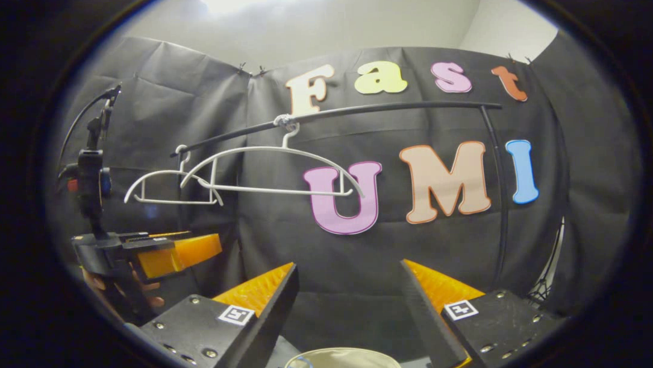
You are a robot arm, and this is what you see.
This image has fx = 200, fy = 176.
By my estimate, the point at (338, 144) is 74.3 centimeters from the camera.
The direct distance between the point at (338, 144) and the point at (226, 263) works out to 78.7 centimeters.
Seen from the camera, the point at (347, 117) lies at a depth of 74.8 centimeters.
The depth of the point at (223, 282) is 69.6 centimeters.
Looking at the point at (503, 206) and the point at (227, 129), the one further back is the point at (227, 129).
